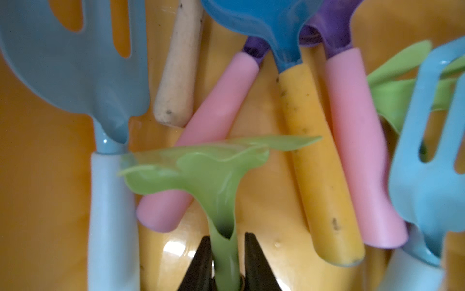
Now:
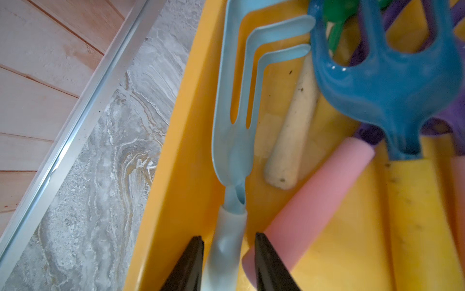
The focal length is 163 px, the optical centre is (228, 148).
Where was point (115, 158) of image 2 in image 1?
out of view
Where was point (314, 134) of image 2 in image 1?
[210, 66]
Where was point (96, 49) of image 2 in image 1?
out of view
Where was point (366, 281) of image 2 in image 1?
[271, 200]
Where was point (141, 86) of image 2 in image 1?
out of view
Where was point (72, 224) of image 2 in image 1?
out of view
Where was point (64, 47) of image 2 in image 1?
out of view
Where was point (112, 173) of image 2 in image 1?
out of view
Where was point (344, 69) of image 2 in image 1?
out of view
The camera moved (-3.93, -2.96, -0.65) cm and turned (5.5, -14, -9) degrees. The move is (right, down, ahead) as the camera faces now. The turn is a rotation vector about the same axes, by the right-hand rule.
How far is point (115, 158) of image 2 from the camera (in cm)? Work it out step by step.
In image 1: out of view, so can't triangulate
Depth ≈ 15.4 cm
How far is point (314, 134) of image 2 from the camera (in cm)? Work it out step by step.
In image 1: (210, 66)
Lens distortion: small, but non-square pixels can throw off triangulation
Depth ≈ 11.6 cm
